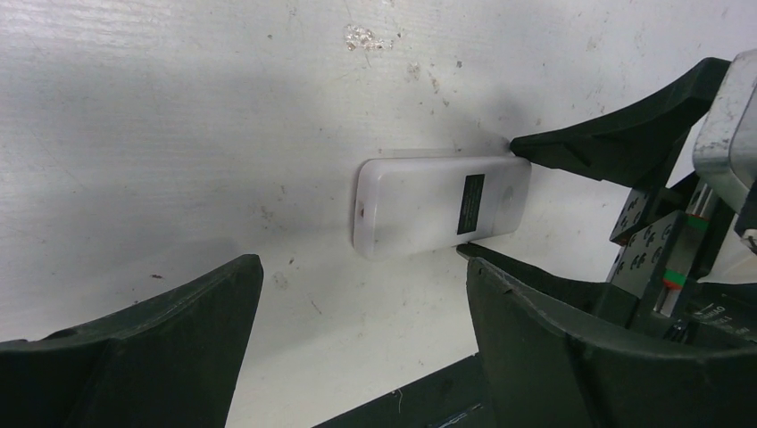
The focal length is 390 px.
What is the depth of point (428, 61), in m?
0.204
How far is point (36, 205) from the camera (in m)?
0.129
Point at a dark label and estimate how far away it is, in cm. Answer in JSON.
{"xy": [474, 180], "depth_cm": 23.0}
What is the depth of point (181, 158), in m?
0.151
